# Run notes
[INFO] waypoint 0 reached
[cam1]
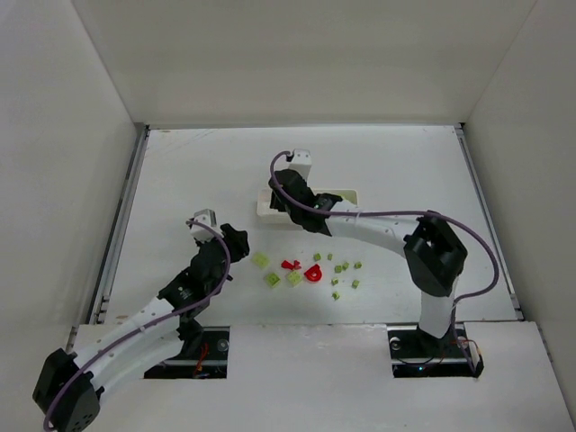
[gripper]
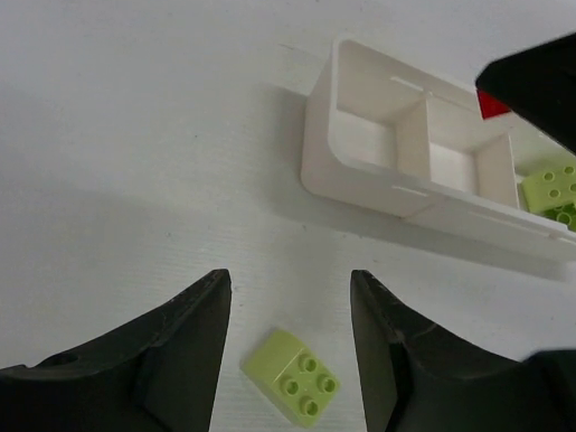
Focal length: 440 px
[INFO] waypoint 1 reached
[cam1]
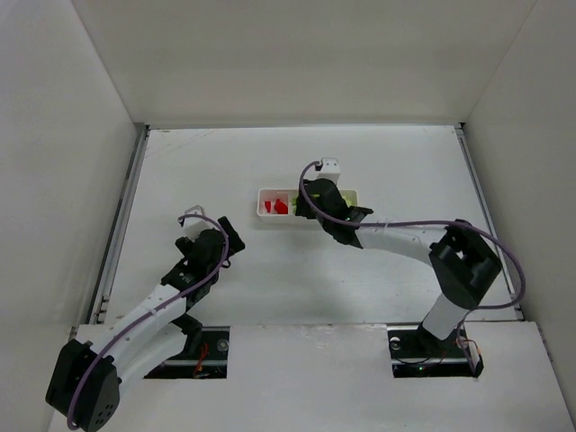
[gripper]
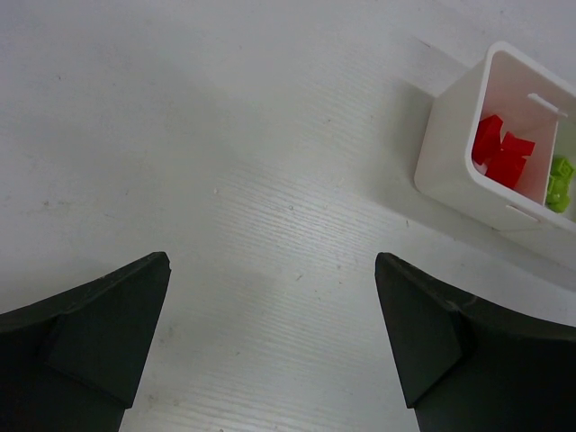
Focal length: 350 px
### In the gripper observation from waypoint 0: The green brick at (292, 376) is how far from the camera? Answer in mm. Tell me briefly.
The green brick at (292, 376) appears at a camera distance of 237 millimeters.

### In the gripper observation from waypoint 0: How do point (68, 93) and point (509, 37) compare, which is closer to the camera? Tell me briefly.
Measured from the camera, the closer of point (68, 93) and point (509, 37) is point (68, 93).

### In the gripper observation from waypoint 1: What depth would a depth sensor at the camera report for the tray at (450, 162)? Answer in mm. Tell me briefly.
In camera coordinates, the tray at (450, 162) has a depth of 214 millimeters.

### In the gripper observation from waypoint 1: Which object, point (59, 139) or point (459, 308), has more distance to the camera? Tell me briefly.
Of point (59, 139) and point (459, 308), the more remote from the camera is point (59, 139).

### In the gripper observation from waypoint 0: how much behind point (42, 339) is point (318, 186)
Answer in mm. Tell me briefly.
The front-to-back separation from point (42, 339) back to point (318, 186) is 71 millimeters.

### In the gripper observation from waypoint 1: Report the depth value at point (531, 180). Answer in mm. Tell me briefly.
Along the camera's viewing axis, point (531, 180) is 257 millimeters out.

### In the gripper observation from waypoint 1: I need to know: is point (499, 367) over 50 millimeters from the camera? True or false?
true

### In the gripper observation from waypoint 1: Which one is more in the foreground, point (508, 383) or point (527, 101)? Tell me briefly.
Measured from the camera, the closer of point (508, 383) and point (527, 101) is point (508, 383).

